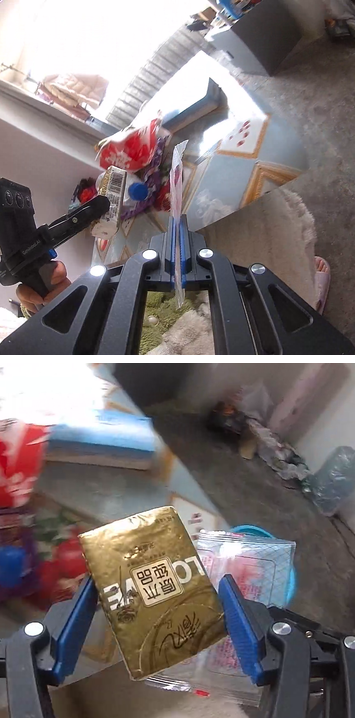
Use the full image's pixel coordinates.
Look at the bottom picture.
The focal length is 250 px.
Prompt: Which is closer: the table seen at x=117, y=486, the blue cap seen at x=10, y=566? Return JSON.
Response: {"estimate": "blue cap"}

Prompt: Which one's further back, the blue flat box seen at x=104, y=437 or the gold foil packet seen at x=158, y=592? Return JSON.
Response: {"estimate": "blue flat box"}

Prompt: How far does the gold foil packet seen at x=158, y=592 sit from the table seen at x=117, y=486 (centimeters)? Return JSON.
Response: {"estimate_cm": 18.0}

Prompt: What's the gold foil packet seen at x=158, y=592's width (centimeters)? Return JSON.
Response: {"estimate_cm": 4.8}

